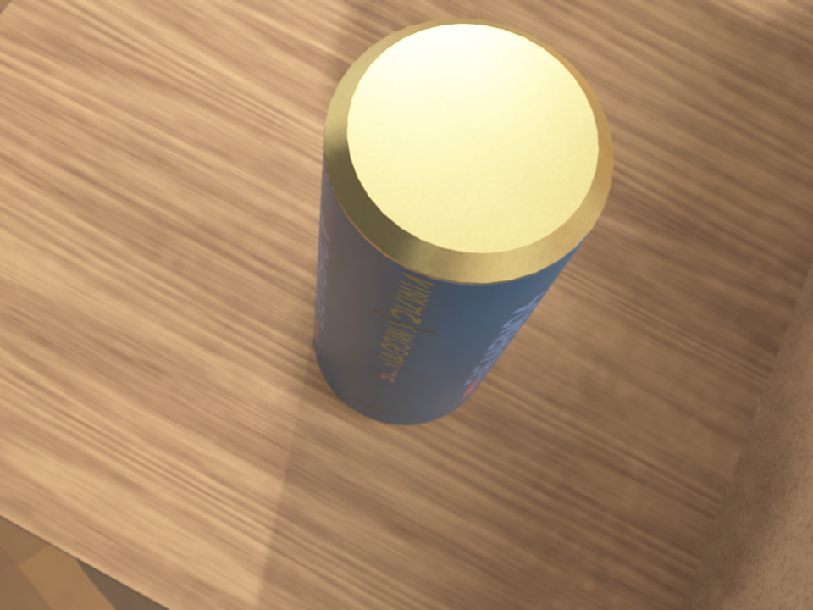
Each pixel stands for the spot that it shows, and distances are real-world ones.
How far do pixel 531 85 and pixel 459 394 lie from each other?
0.107 m

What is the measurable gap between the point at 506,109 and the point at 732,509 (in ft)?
0.528

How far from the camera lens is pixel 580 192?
0.177m

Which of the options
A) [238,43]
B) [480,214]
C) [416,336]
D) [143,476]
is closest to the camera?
[480,214]

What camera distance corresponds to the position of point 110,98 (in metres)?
0.321

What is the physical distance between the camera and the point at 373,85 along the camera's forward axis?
18.0 cm

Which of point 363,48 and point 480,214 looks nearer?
point 480,214

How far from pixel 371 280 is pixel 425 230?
23 mm

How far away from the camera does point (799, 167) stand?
1.111 ft

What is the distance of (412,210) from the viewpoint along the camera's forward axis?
0.173m

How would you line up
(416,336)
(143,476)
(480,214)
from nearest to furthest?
(480,214) → (416,336) → (143,476)

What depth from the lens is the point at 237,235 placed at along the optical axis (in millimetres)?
311

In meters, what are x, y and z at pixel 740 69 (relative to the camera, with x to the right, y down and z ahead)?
(0.115, -0.081, 0.348)

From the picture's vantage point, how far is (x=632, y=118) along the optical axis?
0.338 m

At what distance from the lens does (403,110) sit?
0.179m

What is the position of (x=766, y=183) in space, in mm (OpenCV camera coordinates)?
(120, -40, 335)

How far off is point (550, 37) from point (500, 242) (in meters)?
0.192

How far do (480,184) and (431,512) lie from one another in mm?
140

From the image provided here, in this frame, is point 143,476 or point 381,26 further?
point 381,26

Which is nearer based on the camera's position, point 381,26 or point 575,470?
point 575,470

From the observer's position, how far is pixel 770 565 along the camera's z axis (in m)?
0.245

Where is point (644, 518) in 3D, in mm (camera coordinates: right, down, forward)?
(70, 63, 297)

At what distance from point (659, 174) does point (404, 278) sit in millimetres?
178
